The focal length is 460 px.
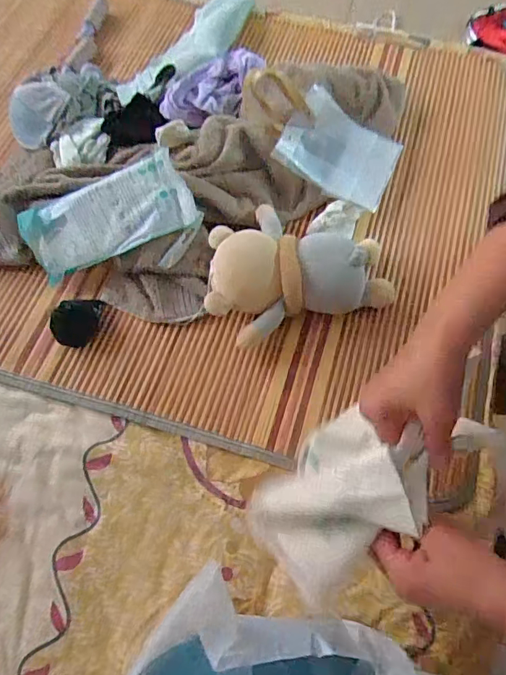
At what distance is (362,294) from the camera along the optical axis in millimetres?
687

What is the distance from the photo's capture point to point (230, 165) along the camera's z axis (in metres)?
0.745

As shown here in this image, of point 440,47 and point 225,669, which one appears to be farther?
point 440,47

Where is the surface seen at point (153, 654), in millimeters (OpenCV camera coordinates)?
(-99, 313, 445)

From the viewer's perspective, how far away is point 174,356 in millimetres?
681

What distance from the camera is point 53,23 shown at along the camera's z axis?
99.5 centimetres

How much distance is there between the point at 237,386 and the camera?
666 millimetres

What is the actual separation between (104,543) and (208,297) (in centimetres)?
35.3

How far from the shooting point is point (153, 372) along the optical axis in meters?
0.671

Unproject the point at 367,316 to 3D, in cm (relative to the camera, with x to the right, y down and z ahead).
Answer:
(17.5, -3.2, 69.6)

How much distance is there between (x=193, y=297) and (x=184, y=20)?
2.326 feet

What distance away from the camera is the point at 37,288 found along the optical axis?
2.460ft

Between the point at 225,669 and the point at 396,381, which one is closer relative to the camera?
the point at 396,381

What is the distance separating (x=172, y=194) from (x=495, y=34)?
5.777ft

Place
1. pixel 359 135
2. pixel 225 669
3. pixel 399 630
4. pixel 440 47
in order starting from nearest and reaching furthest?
pixel 225 669 < pixel 399 630 < pixel 359 135 < pixel 440 47

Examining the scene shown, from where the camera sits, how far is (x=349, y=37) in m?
0.994

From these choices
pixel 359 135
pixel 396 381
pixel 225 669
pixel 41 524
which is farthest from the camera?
pixel 359 135

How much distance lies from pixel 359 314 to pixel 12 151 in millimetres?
656

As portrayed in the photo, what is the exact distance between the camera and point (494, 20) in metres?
1.783

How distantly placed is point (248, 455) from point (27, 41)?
979 millimetres

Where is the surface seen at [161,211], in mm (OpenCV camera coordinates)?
(-136, -188, 689)

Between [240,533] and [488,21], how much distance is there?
2110 mm
